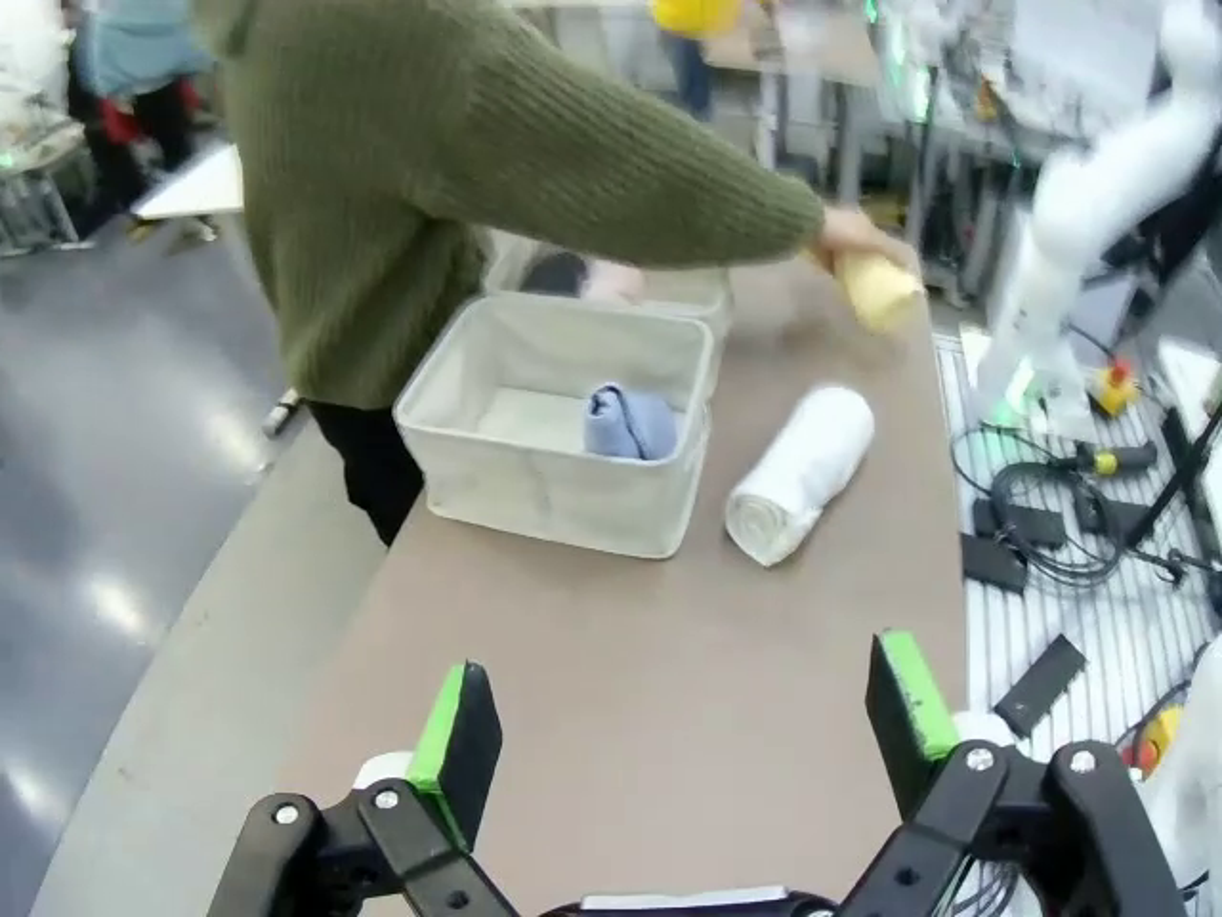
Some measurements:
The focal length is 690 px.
Q1. If I add a logo on one half, which half makes it overlap the white roll near (812, 457), left or right? Answer in JSON.
A1. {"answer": "right"}

Q2. Swinging the camera to the right, is the white roll near (812, 457) lost from view earlier or later than the middle of the current shot? Answer in JSON.
A2. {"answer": "later"}

Q3. With columns numbered from the left edge, is the column shift that would bring the yellow roll near (881, 291) to the centre negative or positive? Answer in JSON.
A3. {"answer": "negative"}

